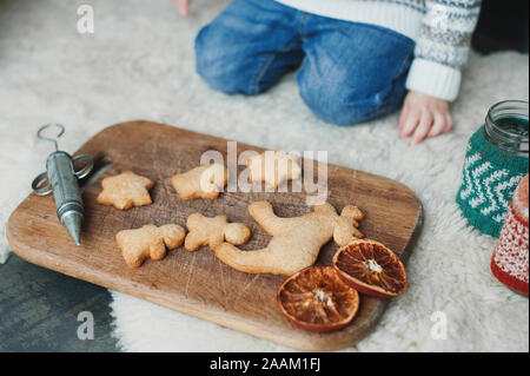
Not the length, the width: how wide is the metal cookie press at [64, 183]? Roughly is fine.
5 centimeters
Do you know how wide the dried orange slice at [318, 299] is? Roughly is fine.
7 centimeters
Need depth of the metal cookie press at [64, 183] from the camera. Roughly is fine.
72 centimeters
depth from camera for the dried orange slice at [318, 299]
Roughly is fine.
63 centimeters
